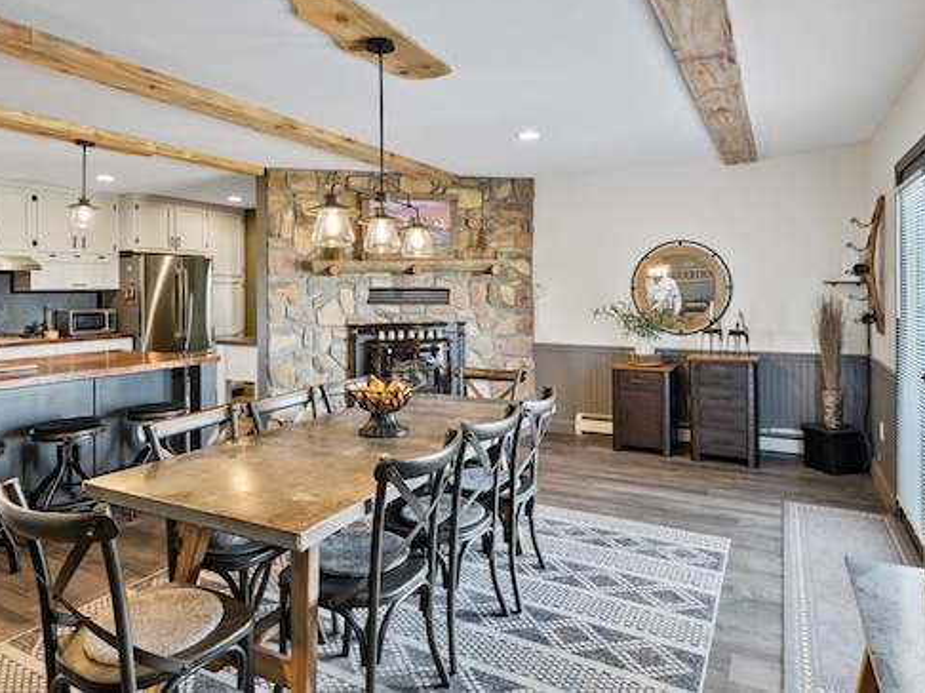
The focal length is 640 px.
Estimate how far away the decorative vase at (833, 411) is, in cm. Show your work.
Edges: (832, 388), (832, 429)
Real size ≈ 30.0 cm
Apparent size = 429 - 388 = 41 px
Depth = focal length · real size / apparent size = 640 · 30.0 / 41 = 468.3 cm
